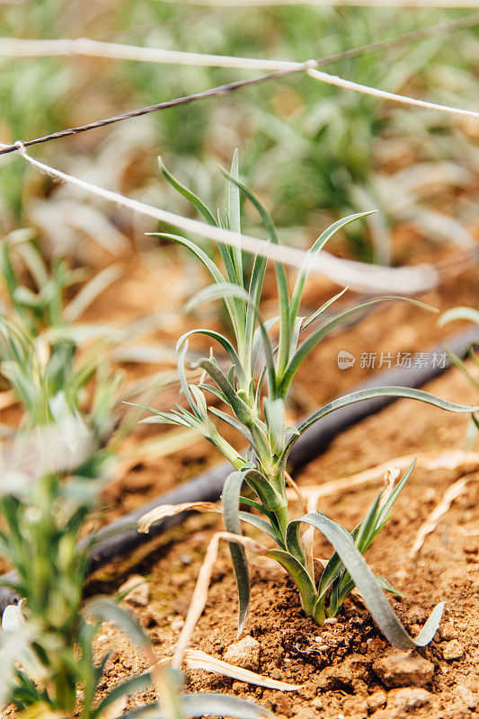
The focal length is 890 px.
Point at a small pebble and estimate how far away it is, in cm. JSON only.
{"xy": [403, 669], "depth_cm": 30.8}
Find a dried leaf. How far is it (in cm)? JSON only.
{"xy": [204, 588], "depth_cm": 29.2}
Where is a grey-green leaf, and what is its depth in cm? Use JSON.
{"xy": [235, 547], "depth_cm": 29.4}
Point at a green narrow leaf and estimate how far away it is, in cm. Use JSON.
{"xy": [279, 275], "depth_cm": 30.3}
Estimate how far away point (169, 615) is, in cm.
37.0
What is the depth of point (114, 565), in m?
0.397
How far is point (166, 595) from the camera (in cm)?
38.1
